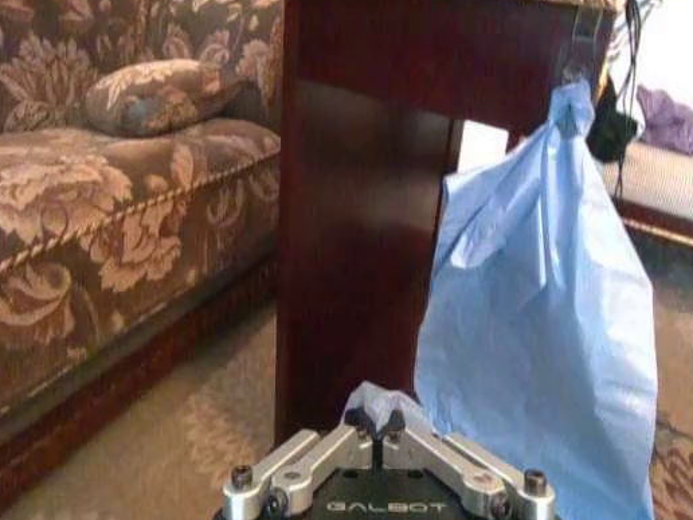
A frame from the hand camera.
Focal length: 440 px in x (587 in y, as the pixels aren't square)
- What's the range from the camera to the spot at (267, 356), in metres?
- ~1.273 m.
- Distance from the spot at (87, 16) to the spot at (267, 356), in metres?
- ~0.932 m.
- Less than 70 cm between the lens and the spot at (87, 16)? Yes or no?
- No.
